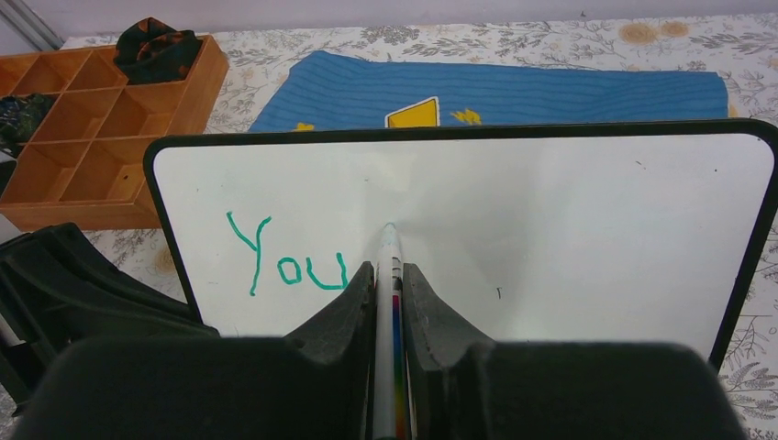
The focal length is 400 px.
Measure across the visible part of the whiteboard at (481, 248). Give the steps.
Actual size ≈ 29.3 cm
Endpoints: (174, 254), (747, 244)
Size in pixels = √((747 - 174)² + (254 - 244)²) = 573 px
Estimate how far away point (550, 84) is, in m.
0.430
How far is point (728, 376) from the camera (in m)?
0.282
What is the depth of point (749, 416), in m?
0.269
